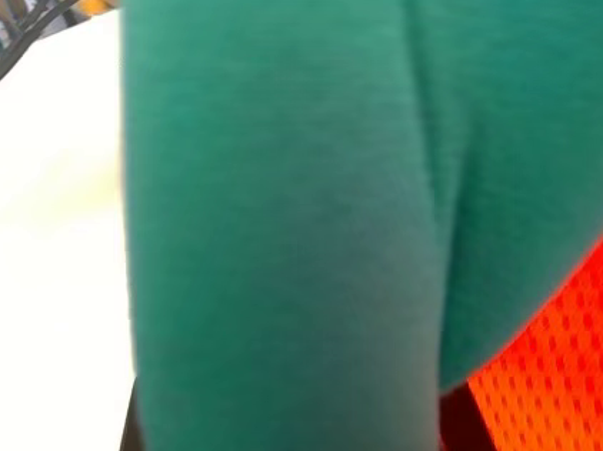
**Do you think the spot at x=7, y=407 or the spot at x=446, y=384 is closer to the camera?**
the spot at x=446, y=384

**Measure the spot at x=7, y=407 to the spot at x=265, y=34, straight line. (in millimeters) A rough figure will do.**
~276 mm

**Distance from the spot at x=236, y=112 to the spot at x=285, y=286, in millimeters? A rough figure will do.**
~15 mm

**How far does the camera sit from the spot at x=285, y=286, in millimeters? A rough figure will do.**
~49 mm

